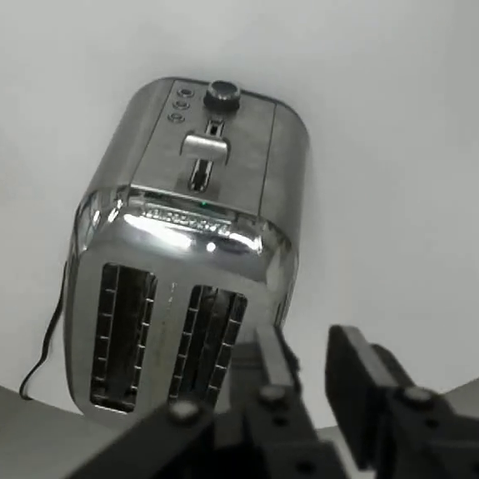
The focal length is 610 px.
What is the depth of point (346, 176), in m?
0.513
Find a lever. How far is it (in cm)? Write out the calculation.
Pixel: (204, 148)
Edges: (181, 143), (227, 151)
Apparent span = sqrt((227 - 181)**2 + (151 - 143)**2) = 47 px
Physical span ~ 3.0 cm
Distance = focal length * physical span / apparent span = 610 * 3.0 / 47 = 38.9 cm
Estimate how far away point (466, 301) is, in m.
0.569
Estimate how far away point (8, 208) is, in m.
0.604
